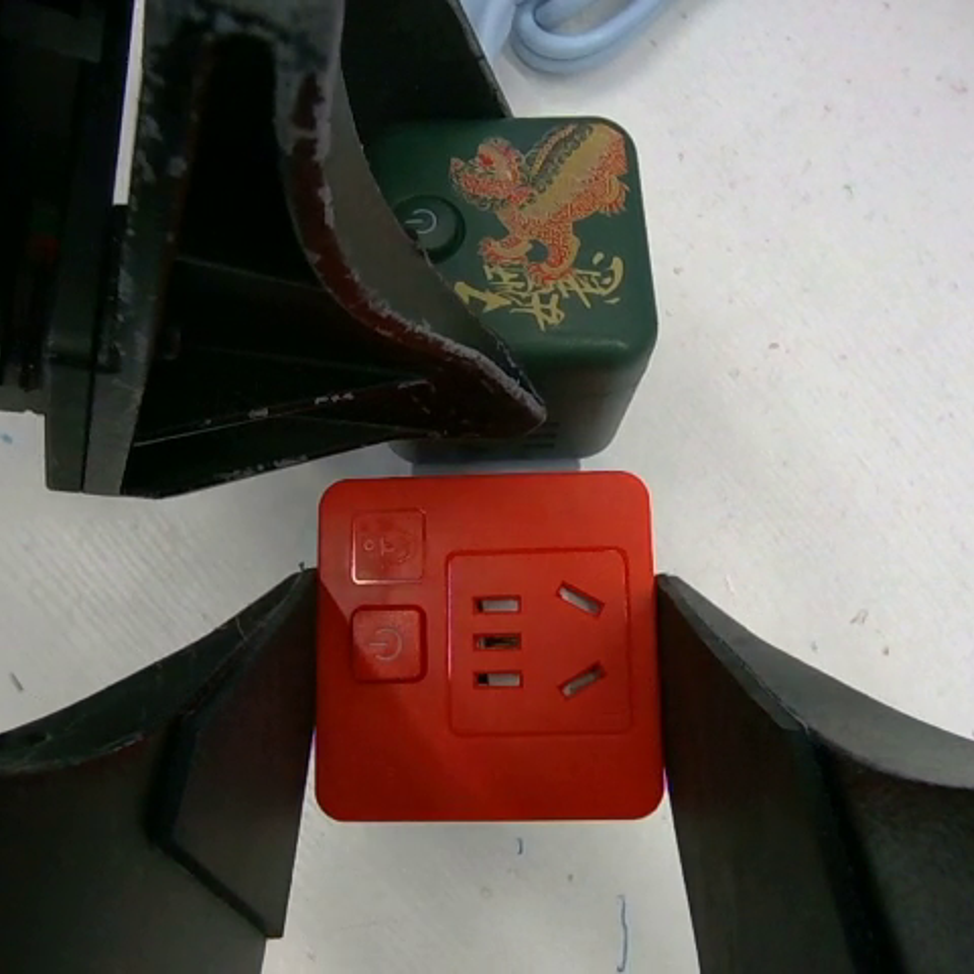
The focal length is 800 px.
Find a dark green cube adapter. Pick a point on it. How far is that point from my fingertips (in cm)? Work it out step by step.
Where the fingertips would meet: pixel (487, 595), depth ≈ 14.9 cm
Dark green cube adapter: pixel (522, 207), depth ≈ 15.1 cm
Ahead = object depth − fingertip depth = 15.1 − 14.9 = 0.2 cm
Right of the fingertips ≈ 0.7 cm
Down from the fingertips ≈ -7.3 cm
Total distance = √(ahead² + right² + down²) = √(0.2² + 0.7² + (-7.3)²) = 7.3 cm
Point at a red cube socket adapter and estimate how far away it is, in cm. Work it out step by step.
Position in the image: (490, 668)
Edges: (485, 476), (489, 817)
Span in pixels = √((489 − 485)² + (817 − 476)²) = 341 px
Actual span ≈ 5.6 cm
Depth = focal length × actual span / span in pixels = 800 × 5.6 / 341 = 13.1 cm
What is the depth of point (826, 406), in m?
0.288
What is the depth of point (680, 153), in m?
0.291
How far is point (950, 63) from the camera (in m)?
0.311
